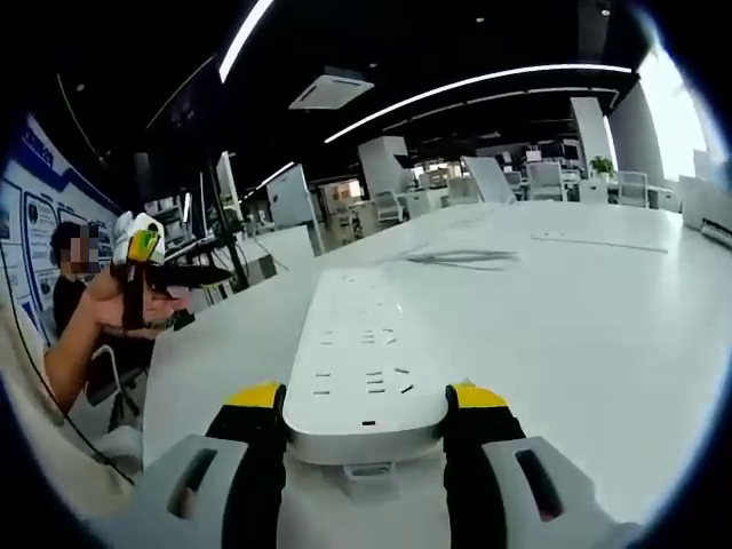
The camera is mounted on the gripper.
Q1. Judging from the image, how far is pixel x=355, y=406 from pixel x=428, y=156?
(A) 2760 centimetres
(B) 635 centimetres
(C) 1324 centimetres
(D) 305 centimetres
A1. B

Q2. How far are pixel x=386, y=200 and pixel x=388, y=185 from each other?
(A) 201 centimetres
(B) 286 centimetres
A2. A

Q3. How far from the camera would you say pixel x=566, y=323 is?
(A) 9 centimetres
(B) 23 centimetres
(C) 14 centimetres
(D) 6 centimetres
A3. C

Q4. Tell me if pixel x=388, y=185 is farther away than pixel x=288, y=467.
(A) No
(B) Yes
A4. B

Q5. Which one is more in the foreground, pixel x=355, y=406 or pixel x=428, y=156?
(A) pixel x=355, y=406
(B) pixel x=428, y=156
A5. A

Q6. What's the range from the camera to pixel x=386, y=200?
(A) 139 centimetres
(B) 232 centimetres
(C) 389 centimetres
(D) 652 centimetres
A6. C

